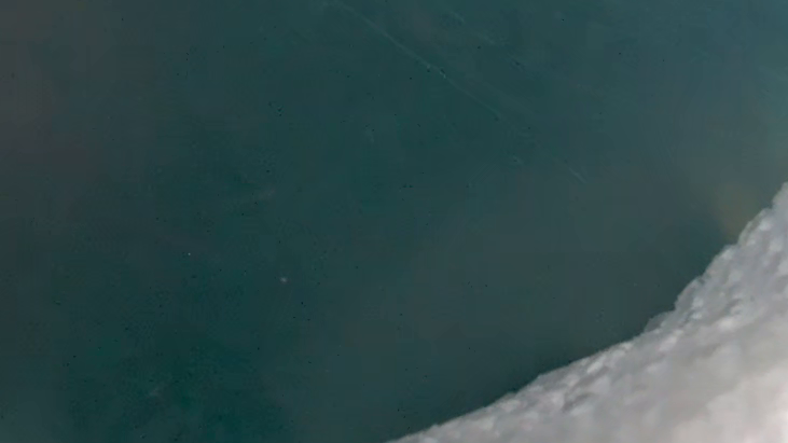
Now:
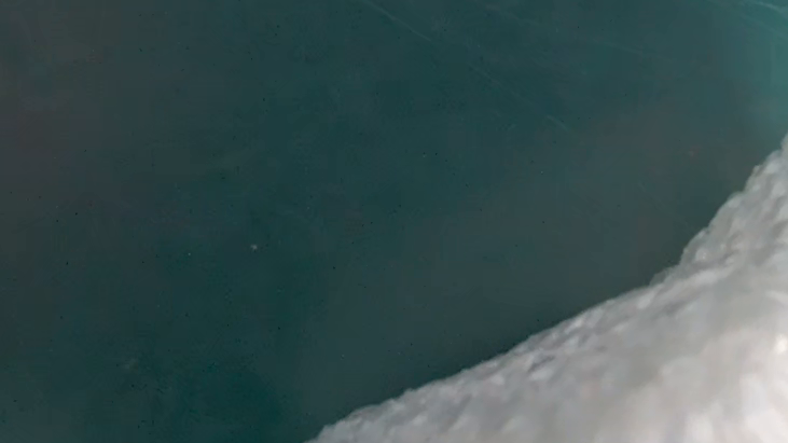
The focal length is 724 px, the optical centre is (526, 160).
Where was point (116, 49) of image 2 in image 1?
[162, 80]
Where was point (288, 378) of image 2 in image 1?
[306, 408]
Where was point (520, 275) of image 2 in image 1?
[529, 316]
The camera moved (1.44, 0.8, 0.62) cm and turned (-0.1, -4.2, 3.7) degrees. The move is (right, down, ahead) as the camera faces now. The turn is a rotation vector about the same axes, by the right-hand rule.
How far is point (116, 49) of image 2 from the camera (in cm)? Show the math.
Same point in image 1: (162, 80)
Lens distortion: small
Without the rotation = (162, 80) rotated by (0.1, 4.2, -3.7) degrees = (222, 103)
Disparity in x = 222 − 116 = 106 px
Pixels from centre = 222 − 526 = -304 px
Depth = (focal length × move right − pixels from centre × move ahead) / disparity = (724 × 1.44 − (-304) × 0.62) / 106 = (1042.56 − (-188.48)) / 106 = 1231.04 / 106 = 11.6 cm
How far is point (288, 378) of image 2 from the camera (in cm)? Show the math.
Same point in image 1: (306, 408)
Lens distortion: small, but non-square pixels can throw off triangulation
Estimated depth ≈ 12.6 cm
